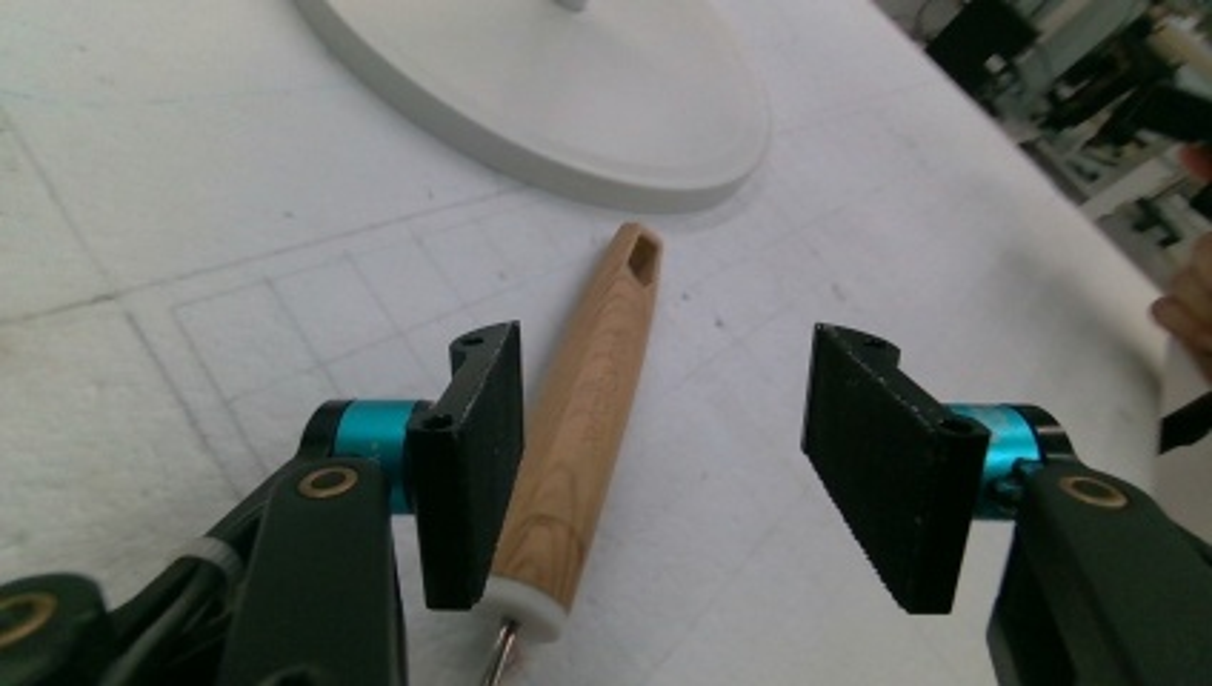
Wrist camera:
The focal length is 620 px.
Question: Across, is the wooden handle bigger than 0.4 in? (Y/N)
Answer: Y

